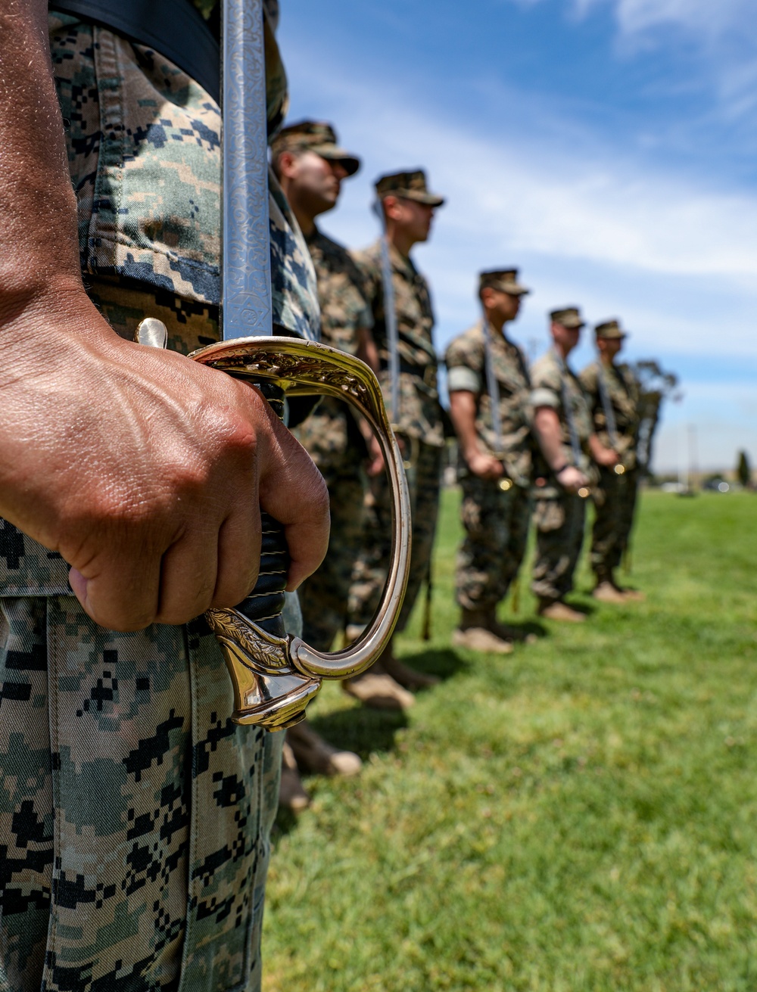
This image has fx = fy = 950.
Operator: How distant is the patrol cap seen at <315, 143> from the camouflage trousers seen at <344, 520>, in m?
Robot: approx. 1.04 meters
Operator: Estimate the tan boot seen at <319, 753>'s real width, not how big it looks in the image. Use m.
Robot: approx. 0.09 meters
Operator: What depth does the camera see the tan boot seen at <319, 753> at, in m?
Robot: approx. 2.52 meters
